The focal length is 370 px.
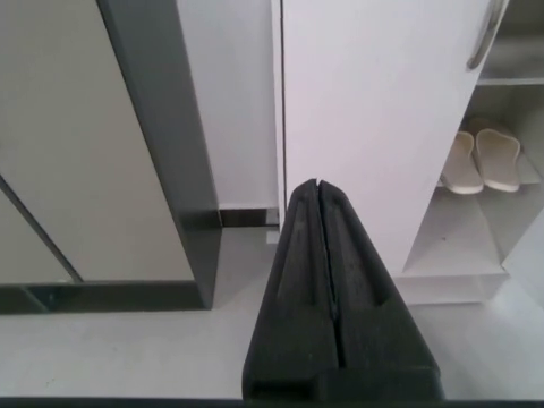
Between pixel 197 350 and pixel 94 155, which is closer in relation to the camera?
pixel 94 155

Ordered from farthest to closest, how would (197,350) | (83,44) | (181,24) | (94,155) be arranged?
1. (197,350)
2. (181,24)
3. (94,155)
4. (83,44)

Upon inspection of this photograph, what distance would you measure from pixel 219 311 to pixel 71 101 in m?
0.60

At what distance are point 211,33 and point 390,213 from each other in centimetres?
45.8

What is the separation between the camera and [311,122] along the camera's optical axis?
0.49 meters

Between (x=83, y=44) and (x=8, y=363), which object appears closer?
(x=83, y=44)

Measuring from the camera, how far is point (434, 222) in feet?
2.88

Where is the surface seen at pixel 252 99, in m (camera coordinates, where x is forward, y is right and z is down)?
(0.788, -0.041, -0.220)

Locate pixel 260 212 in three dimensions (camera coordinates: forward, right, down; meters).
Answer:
(1.043, -0.033, 0.024)

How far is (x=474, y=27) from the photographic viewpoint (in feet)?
1.32

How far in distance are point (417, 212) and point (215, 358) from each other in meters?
0.54

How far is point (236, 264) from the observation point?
39.32 inches

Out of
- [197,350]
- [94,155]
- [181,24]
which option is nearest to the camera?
[94,155]

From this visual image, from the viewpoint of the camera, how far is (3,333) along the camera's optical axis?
0.90 metres

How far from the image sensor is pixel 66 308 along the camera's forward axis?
0.91 meters

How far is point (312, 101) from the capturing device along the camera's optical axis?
0.47 m

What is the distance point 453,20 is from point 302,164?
0.26m

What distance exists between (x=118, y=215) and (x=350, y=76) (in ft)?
1.43

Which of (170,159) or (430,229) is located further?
(430,229)

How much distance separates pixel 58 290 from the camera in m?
0.88

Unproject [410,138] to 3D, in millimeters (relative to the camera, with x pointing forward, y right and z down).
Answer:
(517, 195, -91)

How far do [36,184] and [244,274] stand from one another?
1.749ft

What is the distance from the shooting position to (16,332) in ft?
2.96
